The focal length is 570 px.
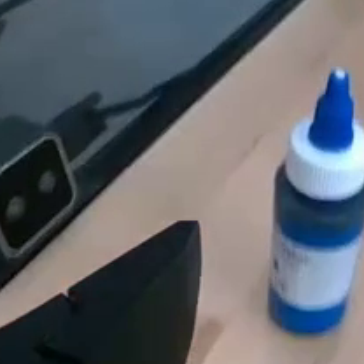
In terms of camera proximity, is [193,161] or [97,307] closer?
[97,307]

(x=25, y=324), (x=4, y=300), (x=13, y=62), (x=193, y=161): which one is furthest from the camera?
(x=13, y=62)

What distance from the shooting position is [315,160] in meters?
0.179

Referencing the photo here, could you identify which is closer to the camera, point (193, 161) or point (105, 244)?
point (105, 244)

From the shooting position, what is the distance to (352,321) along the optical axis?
0.236m

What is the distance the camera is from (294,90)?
0.357m

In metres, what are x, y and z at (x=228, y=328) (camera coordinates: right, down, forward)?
(0.020, 0.060, 0.240)

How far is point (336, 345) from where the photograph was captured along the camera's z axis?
0.752 feet

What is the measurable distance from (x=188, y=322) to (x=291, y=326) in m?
0.146

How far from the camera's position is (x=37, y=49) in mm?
1940

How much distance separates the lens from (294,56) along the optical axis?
384 millimetres

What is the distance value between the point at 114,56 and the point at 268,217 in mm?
1679

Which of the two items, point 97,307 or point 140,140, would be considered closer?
point 97,307

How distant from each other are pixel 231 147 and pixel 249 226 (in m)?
0.059

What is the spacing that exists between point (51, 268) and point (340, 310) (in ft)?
0.419

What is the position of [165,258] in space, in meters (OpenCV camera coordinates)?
(-0.002, 0.012, 0.090)

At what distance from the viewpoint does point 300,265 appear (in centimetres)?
20.7

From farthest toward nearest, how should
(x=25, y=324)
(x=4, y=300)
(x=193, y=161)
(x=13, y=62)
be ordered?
1. (x=13, y=62)
2. (x=193, y=161)
3. (x=4, y=300)
4. (x=25, y=324)

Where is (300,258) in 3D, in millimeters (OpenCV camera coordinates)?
(43, 28, 204)

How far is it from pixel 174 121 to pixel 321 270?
0.524 ft

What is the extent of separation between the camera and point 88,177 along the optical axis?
1.007 feet

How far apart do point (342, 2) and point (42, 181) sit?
0.967 ft

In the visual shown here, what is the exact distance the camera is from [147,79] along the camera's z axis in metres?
1.787
